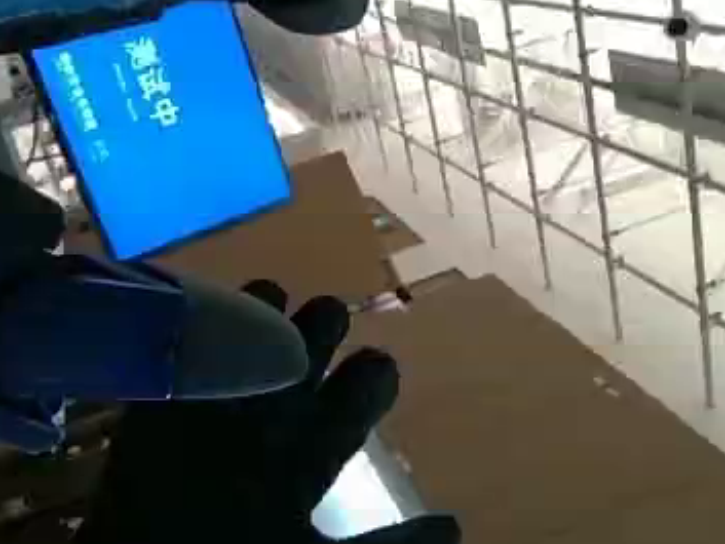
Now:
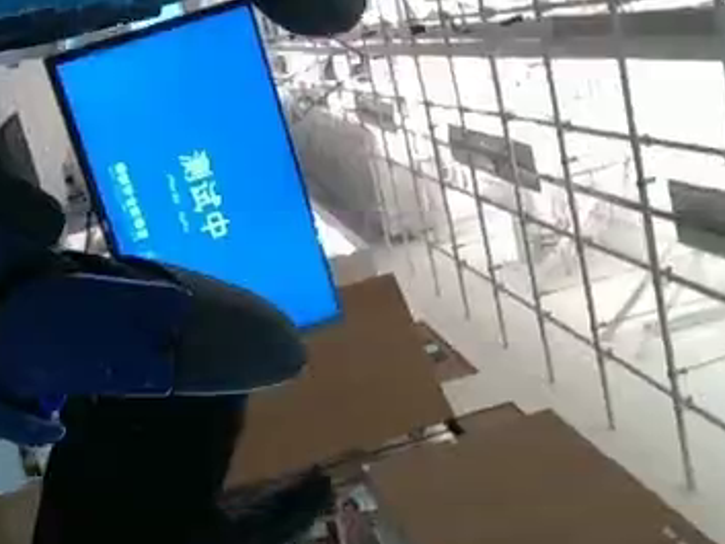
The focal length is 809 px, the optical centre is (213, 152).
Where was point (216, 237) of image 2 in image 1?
[166, 124]
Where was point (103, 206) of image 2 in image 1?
[49, 97]
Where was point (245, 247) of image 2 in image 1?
[197, 136]
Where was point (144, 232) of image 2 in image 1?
[93, 122]
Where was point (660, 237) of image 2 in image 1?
[598, 106]
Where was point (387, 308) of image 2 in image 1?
[338, 188]
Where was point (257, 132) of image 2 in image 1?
[205, 17]
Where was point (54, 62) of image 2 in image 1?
out of view
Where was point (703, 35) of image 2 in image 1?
out of view
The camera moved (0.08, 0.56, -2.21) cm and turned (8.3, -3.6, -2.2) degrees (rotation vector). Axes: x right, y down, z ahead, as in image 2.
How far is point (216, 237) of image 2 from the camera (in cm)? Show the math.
In image 1: (166, 124)
Lens distortion: small
Corrected for the turn = (166, 124) rotated by (-8.3, 3.6, 2.2) degrees = (216, 241)
Parallax in y = 241 - 237 = 4 px, too small to triangulate
Depth ≈ 146.8 cm
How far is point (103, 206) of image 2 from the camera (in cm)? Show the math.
In image 1: (49, 97)
Lens distortion: small
Corrected for the turn = (49, 97) rotated by (-8.3, 3.6, 2.2) degrees = (101, 209)
Parallax in y = 209 - 206 = 3 px, too small to triangulate
Depth ≈ 142.5 cm
